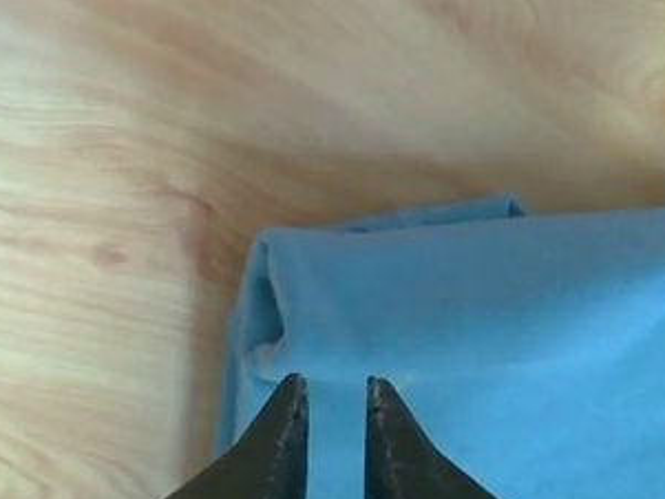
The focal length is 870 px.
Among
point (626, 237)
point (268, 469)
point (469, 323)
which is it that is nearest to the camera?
point (268, 469)

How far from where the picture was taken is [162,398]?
22.4cm

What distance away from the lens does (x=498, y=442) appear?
0.732 feet

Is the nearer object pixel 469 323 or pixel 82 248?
pixel 469 323

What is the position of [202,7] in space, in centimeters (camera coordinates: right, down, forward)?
(-2.8, -5.3, 19.0)

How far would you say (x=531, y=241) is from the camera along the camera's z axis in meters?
0.195

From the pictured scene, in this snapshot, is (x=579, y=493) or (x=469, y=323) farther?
(x=579, y=493)

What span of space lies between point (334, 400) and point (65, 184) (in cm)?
7.9

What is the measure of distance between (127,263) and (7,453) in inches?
2.40

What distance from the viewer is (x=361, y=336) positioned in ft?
0.563

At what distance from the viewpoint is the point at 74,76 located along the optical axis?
0.622 feet

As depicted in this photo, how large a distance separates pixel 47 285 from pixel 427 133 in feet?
0.324

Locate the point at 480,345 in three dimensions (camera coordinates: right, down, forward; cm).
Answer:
(3.1, 2.0, 18.2)

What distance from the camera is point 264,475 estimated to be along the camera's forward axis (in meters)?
0.098

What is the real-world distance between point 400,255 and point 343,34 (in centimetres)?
5.4

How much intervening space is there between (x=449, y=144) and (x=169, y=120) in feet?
0.225

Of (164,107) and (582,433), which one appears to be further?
(582,433)

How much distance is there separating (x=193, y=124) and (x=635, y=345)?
117 mm

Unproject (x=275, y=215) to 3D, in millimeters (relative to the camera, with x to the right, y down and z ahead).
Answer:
(-14, -8, 212)

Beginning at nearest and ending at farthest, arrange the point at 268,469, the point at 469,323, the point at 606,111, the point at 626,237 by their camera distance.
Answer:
the point at 268,469 → the point at 469,323 → the point at 626,237 → the point at 606,111

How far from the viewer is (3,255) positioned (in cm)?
20.0

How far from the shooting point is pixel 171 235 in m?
0.208

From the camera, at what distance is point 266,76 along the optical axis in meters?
0.199
